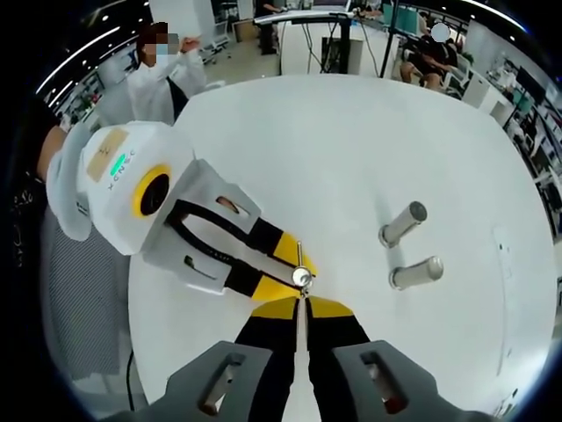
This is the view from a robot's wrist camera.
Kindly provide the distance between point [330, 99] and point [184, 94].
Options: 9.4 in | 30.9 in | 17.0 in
30.9 in
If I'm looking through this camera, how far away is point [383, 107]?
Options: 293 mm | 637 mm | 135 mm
293 mm
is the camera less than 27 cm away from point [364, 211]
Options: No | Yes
Yes
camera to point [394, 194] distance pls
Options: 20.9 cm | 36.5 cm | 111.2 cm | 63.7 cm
20.9 cm
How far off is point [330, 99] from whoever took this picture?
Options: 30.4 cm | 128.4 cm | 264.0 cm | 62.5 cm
30.4 cm
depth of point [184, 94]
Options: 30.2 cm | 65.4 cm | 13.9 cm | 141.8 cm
65.4 cm
